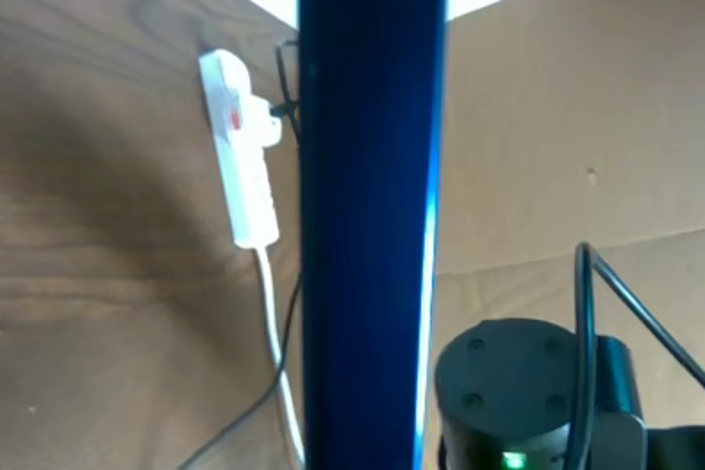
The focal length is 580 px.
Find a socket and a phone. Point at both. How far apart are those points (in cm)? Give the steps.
Socket: pixel (236, 147), depth ≈ 60.3 cm
Phone: pixel (373, 245), depth ≈ 5.3 cm
Gap in the image plane ≈ 19.0 cm
Depth gap = 60.3 − 5.3 = 55.0 cm
Distance = √(gap in the image plane² + depth gap²) = √(19.0² + 55.0²) = 58.2 cm
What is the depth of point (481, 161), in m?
0.951
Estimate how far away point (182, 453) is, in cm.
49.1
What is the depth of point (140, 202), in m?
0.493
